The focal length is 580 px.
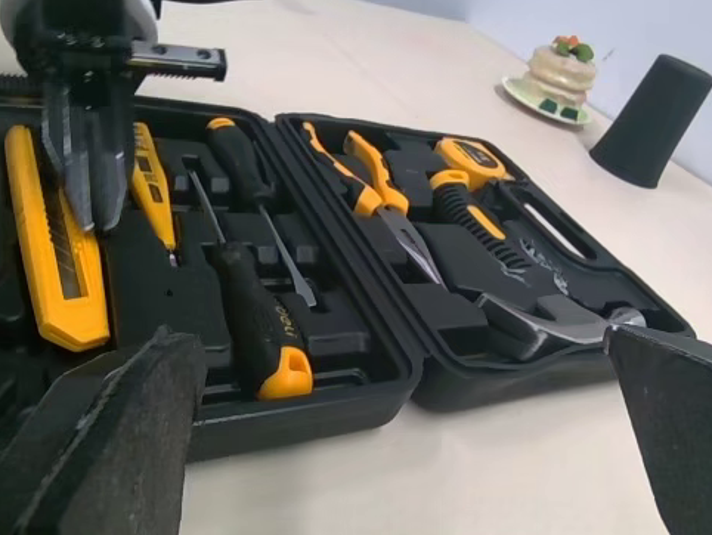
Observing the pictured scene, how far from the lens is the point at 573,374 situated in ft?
0.930

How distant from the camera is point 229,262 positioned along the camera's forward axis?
0.249 m

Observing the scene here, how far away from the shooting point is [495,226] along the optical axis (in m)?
0.359

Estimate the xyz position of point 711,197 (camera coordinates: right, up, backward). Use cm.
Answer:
(42.0, 8.3, -67.8)

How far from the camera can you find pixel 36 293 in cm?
20.1

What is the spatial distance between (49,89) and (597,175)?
1.715 ft

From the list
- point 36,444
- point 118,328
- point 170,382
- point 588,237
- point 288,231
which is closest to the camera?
point 36,444

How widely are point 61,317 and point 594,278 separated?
307mm

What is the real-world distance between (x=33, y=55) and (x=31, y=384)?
14.2 cm

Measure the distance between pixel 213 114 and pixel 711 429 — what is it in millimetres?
333

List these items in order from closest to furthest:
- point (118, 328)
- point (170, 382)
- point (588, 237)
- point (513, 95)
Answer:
point (170, 382), point (118, 328), point (588, 237), point (513, 95)

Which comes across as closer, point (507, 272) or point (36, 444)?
point (36, 444)

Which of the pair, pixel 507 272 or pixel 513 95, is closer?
pixel 507 272

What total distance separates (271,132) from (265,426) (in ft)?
0.682

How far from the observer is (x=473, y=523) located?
21.7 cm

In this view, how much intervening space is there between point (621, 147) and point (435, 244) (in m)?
0.407

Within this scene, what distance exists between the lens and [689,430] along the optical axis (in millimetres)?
76

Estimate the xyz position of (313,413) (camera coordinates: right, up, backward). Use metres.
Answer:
(-0.015, -0.052, -0.207)

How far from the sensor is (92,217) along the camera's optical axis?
23.0cm

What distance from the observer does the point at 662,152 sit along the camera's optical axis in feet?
2.014

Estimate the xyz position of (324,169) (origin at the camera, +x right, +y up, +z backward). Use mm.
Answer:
(-18, 56, -337)

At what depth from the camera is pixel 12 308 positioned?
7.73 inches

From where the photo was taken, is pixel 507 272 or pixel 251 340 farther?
pixel 507 272
